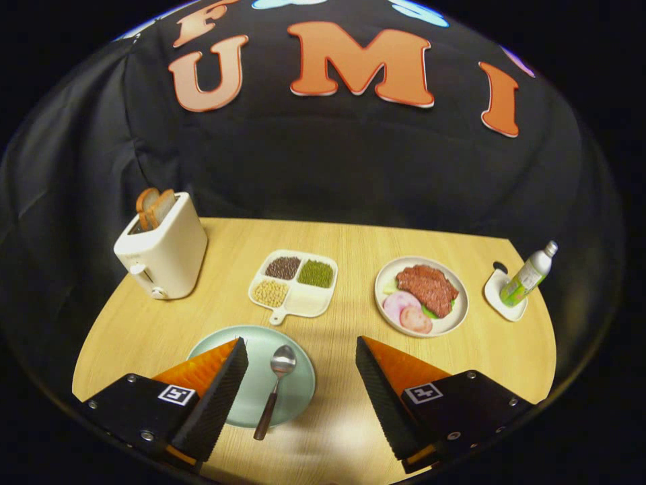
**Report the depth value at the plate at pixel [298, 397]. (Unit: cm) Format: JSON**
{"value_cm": 23.9}

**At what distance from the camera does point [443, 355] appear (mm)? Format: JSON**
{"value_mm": 302}

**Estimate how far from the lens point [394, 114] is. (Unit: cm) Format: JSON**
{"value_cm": 43.9}

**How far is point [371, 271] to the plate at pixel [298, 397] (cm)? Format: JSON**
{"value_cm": 33.4}

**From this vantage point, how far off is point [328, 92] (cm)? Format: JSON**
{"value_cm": 42.5}

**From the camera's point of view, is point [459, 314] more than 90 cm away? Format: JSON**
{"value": false}

